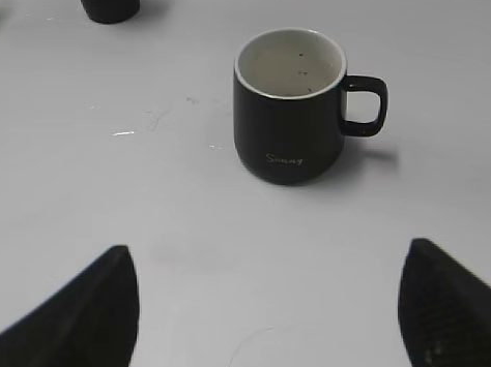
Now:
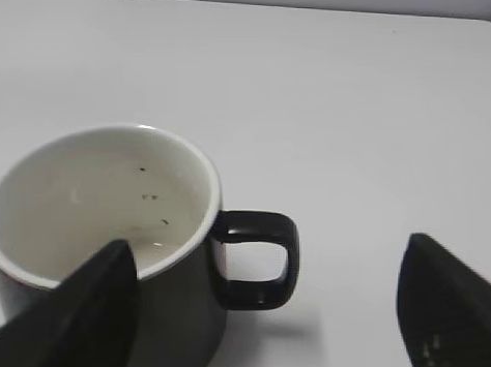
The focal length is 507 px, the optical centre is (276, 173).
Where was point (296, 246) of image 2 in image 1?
[386, 96]
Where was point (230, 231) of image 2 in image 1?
[350, 85]
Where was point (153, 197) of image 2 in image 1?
[304, 73]
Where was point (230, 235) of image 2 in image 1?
[350, 87]
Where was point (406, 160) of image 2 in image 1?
[472, 65]
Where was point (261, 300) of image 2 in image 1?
[364, 131]
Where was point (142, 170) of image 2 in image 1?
[301, 55]
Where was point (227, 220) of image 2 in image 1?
[349, 80]
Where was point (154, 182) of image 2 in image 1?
[307, 63]
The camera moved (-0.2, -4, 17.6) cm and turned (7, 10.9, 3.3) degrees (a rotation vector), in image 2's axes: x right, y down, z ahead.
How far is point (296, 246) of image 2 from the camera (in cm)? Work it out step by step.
In image 1: (386, 96)
Lens distortion: small
Without the rotation = (386, 96) rotated by (-7, -10.9, -3.3) degrees = (284, 156)
Disparity in y = 156 - 246 = -90 px
Pixels from centre = 156 - 173 = -17 px
Depth = (focal length × move down - pixels from centre × move ahead) / disparity = (507 × (-4) - (-17) × 17.6) / (-90) = (-2028 - (-299.2)) / (-90) = -1728.8 / (-90) = 19.2 cm
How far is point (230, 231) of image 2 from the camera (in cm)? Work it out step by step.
In image 1: (350, 85)
Lens distortion: small
Without the rotation = (350, 85) rotated by (-7, -10.9, -3.3) degrees = (249, 147)
Disparity in y = 147 - 231 = -84 px
Pixels from centre = 147 - 173 = -26 px
Depth = (focal length × move down - pixels from centre × move ahead) / disparity = (507 × (-4) - (-26) × 17.6) / (-84) = (-2028 - (-457.6)) / (-84) = -1570.4 / (-84) = 18.7 cm
